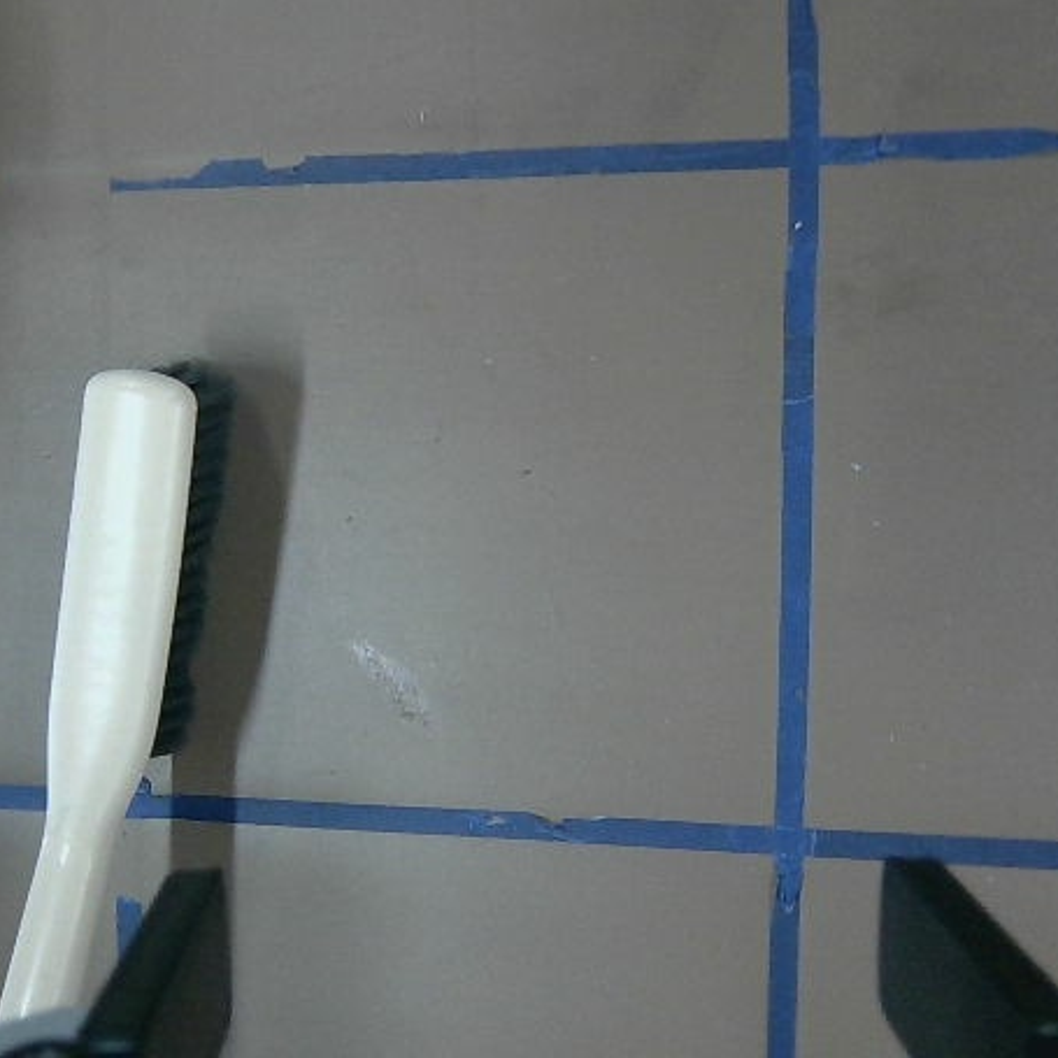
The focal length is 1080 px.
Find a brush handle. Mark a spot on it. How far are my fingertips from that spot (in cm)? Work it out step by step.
Where the fingertips would meet: pixel (544, 889), depth ~ 16.0 cm
Brush handle: pixel (126, 524), depth ~ 34.5 cm
Ahead = object depth - fingertip depth = 34.5 - 16.0 = 18.5 cm
Right of the fingertips ~ -12.0 cm
Down from the fingertips ~ -5.0 cm
Straight-line distance = sqrt(ahead**2 + right**2 + down**2) = sqrt(18.5**2 + (-12.0)**2 + (-5.0)**2) = 22.6 cm
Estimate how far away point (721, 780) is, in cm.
37.8
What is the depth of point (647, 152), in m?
0.372
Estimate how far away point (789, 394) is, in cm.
37.0
